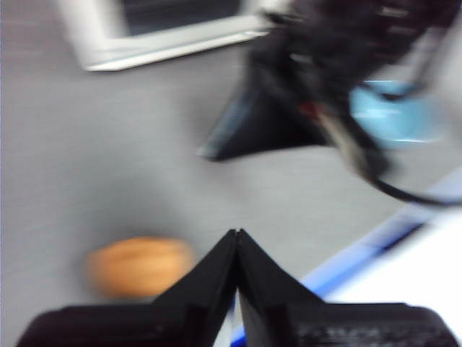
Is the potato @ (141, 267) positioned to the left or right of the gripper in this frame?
left
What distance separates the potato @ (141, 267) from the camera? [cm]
approx. 35.4 centimeters
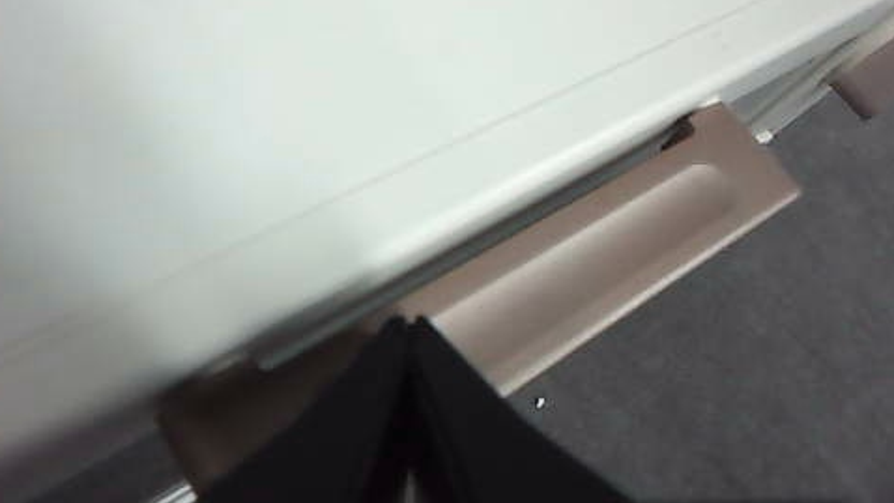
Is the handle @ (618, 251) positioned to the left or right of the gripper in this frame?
right
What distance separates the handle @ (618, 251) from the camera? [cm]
approx. 15.9 centimeters
